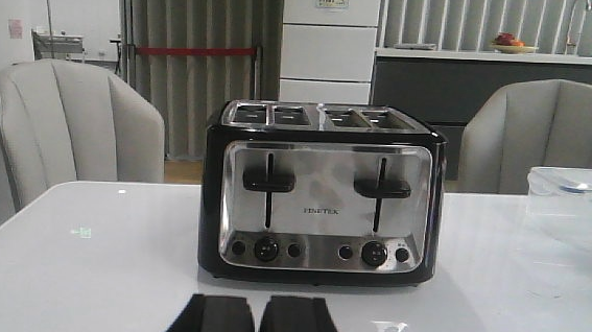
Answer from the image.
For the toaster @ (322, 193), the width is 25.2 cm.
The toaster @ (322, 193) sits 53.4 cm from the camera.
